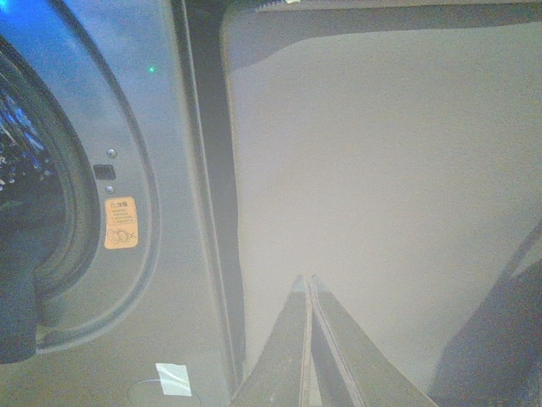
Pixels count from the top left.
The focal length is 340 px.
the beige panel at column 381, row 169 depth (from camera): 31.2 centimetres.
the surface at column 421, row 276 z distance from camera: 37.9 centimetres.
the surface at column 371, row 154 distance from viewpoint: 30.5 centimetres.
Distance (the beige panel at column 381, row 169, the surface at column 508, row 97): 11.4 centimetres.
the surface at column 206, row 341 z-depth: 43.1 centimetres.
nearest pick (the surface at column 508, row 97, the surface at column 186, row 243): The surface at column 508, row 97.
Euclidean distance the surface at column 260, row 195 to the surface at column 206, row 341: 21.7 centimetres.
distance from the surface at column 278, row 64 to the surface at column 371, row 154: 11.4 centimetres.
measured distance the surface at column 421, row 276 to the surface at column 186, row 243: 26.3 centimetres.
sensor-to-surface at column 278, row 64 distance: 27.1 centimetres.
